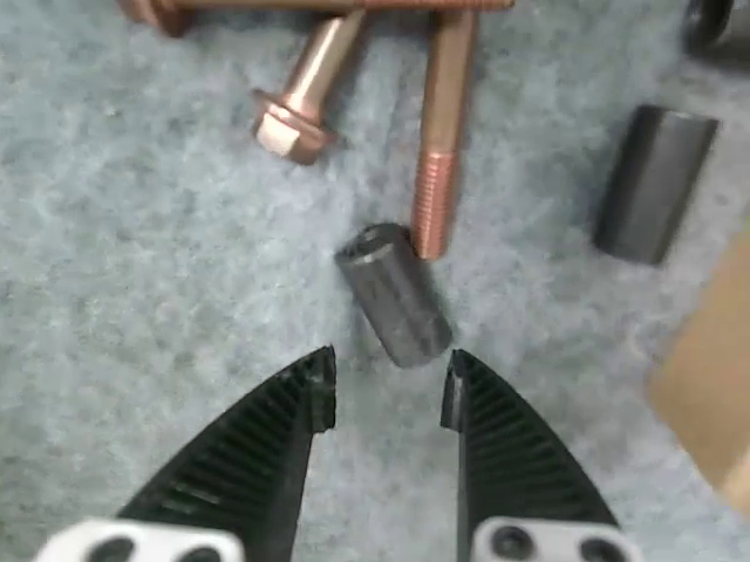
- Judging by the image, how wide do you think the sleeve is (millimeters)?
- About 20mm.
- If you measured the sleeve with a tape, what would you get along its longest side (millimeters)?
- About 40mm.
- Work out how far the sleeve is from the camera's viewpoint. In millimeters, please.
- About 132mm.
